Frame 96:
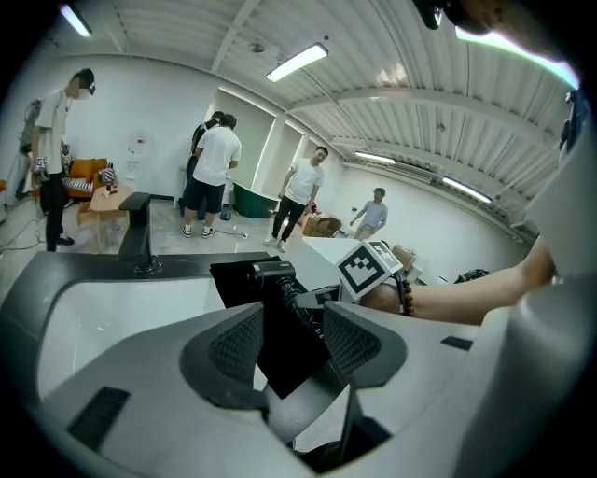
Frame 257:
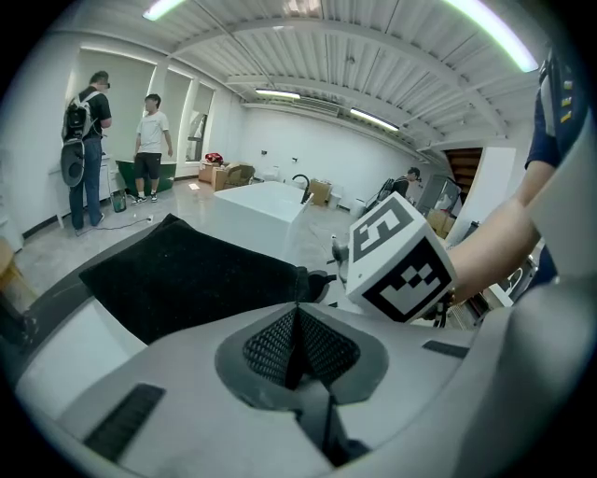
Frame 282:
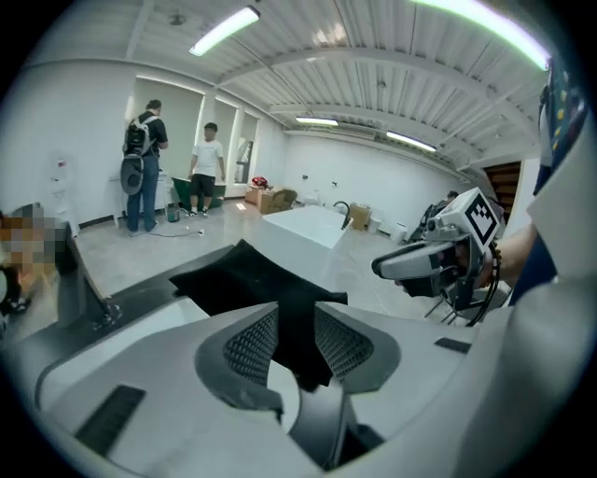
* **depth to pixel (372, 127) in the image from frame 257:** 3.60 m
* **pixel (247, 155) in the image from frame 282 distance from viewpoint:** 4.18 m
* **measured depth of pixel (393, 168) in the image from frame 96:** 3.68 m
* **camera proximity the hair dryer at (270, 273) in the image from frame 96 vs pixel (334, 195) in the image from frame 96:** The hair dryer at (270, 273) in the image from frame 96
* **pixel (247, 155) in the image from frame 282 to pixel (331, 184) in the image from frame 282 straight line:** 3.07 m
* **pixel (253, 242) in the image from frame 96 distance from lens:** 2.26 m
